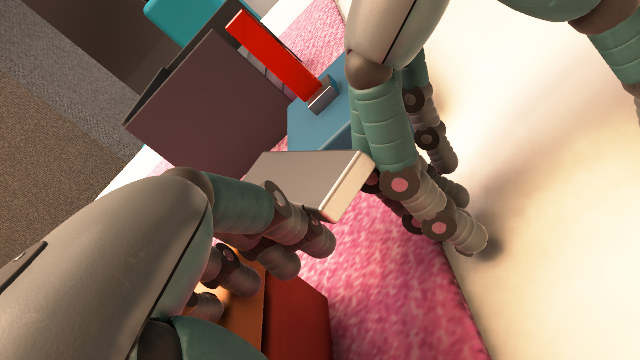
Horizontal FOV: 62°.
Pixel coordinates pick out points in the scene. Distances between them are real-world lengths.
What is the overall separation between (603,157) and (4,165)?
2901mm

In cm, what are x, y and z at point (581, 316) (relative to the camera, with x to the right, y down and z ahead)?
(8.8, 4.6, 17.8)

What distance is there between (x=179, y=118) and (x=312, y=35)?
305mm

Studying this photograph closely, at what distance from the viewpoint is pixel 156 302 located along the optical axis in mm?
99

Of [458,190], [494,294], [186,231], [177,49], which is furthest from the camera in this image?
[177,49]

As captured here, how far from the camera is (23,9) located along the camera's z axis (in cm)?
286.9

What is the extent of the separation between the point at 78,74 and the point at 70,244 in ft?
10.057

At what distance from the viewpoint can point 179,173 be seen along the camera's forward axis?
5.53 inches

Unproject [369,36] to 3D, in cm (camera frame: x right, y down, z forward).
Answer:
(1.6, -4.8, 17.5)

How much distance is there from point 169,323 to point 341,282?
0.189 metres

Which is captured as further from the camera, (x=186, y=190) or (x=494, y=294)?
(x=494, y=294)

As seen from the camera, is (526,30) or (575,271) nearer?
(575,271)

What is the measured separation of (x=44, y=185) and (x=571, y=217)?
286.1 cm

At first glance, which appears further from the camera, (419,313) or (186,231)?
(419,313)

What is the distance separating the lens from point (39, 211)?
8.942 feet

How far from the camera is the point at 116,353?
0.276 ft

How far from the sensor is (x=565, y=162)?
0.755ft

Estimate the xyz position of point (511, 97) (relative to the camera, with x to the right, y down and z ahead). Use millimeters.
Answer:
(106, -46, 294)

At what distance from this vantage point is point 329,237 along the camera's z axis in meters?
0.215

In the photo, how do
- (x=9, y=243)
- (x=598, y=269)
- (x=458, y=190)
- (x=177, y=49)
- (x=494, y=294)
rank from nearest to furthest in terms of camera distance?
(x=598, y=269)
(x=494, y=294)
(x=458, y=190)
(x=9, y=243)
(x=177, y=49)

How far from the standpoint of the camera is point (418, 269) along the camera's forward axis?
0.245 meters

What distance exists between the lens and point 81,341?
0.081 metres

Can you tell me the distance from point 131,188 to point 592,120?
0.200 m
